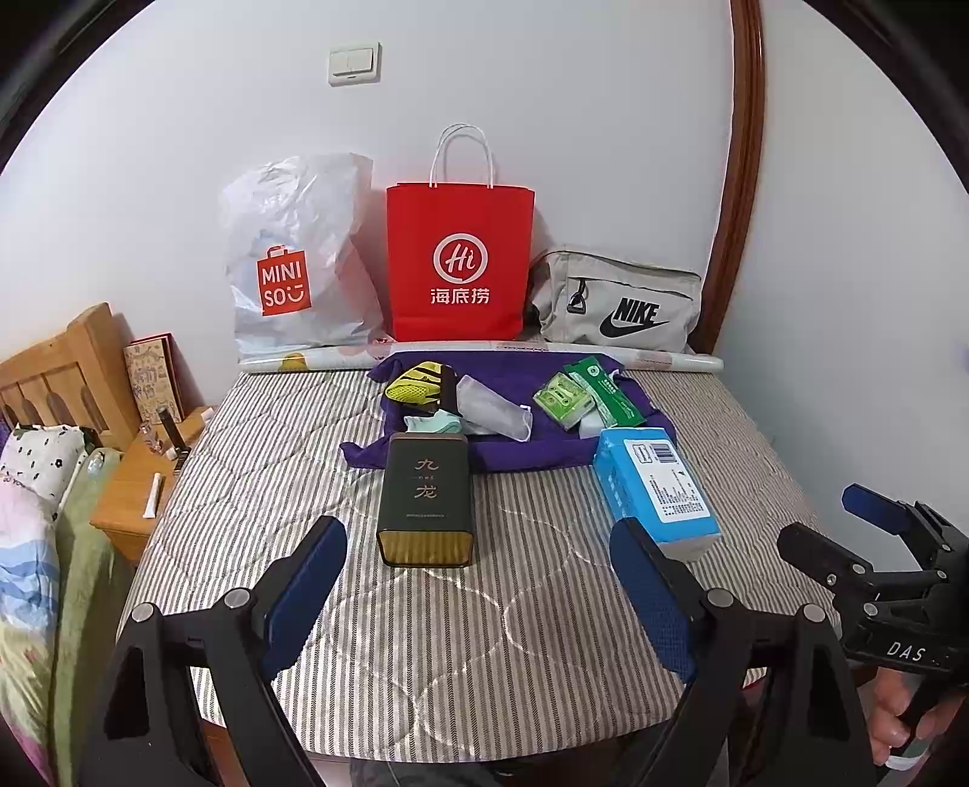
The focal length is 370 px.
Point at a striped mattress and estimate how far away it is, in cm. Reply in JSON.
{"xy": [515, 635], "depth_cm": 27.5}
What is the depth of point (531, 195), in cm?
49.2
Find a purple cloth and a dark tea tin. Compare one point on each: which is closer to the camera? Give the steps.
Purple cloth: pixel (520, 451), depth ≈ 40.3 cm
Dark tea tin: pixel (425, 499), depth ≈ 30.6 cm
Depths: 30.6 < 40.3
Closer: dark tea tin
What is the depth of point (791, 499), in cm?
40.0
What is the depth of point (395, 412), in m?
0.436
